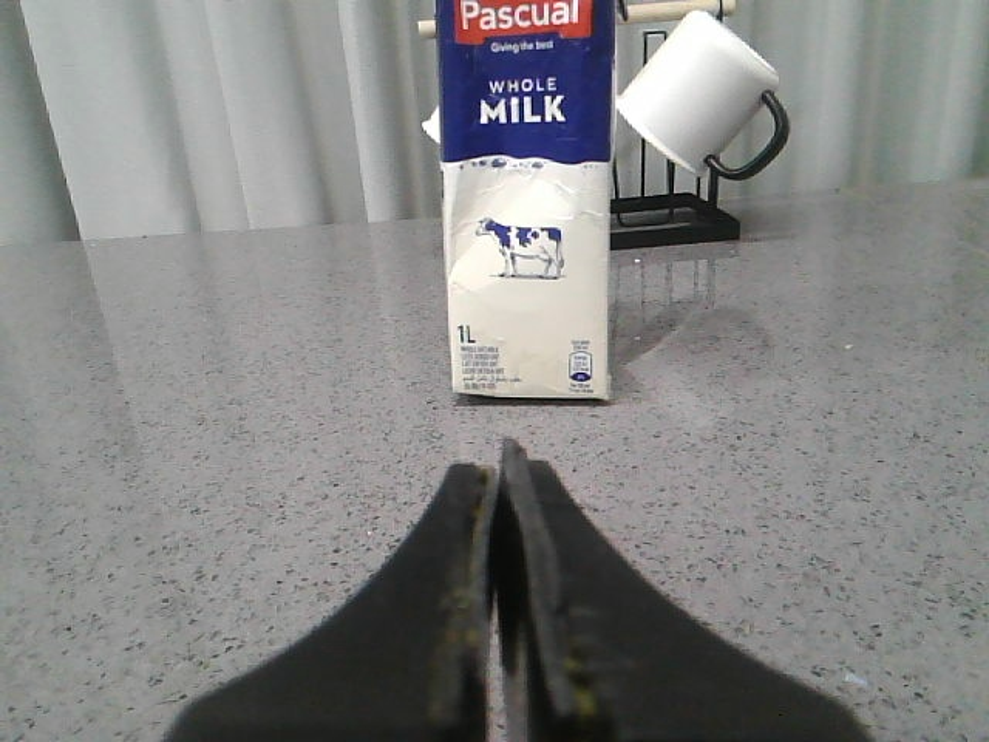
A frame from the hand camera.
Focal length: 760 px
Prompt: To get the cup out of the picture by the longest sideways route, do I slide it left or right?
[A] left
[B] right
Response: A

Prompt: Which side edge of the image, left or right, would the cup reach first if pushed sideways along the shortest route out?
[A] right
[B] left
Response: A

